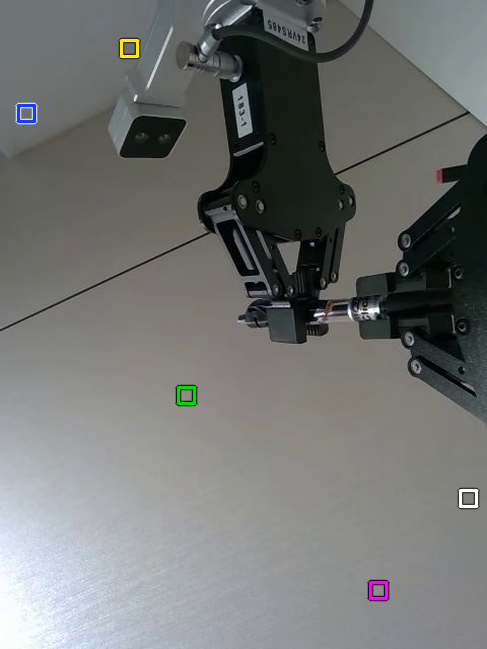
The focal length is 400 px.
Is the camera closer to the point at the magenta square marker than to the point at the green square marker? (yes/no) yes
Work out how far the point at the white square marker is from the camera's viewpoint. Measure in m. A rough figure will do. around 0.33 m
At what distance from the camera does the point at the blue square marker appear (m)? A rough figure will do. around 0.71 m
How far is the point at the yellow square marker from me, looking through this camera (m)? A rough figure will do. around 0.68 m
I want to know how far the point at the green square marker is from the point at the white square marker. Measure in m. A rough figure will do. around 0.28 m
